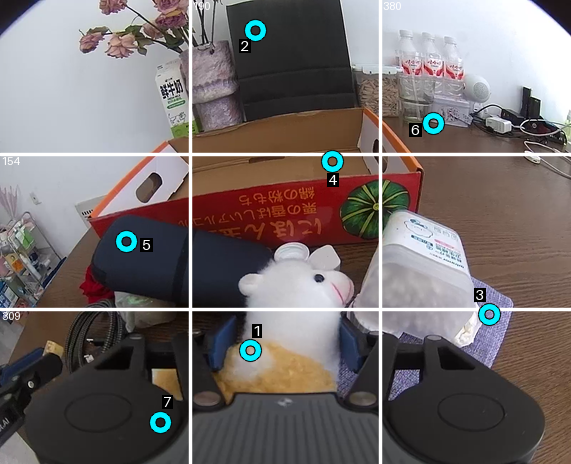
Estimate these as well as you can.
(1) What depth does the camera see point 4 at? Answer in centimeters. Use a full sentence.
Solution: Point 4 sits 36.9 centimeters from the camera.
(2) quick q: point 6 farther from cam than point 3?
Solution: yes
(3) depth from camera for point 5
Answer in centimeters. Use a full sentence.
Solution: The range from the camera to point 5 is 16.7 centimeters.
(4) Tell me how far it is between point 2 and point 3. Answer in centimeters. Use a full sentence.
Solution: The straight-line distance between point 2 and point 3 is 63.8 centimeters.
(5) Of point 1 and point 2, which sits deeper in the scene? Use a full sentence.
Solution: In terms of distance to the camera, between point 1 and point 2 the larger belongs to point 2.
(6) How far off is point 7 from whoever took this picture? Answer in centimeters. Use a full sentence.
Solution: From where the picture was taken, point 7 is about 4.4 centimeters away.
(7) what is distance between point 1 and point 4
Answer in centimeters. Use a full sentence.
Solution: Measured in 3D, the distance from point 1 to point 4 is 33.1 centimeters.
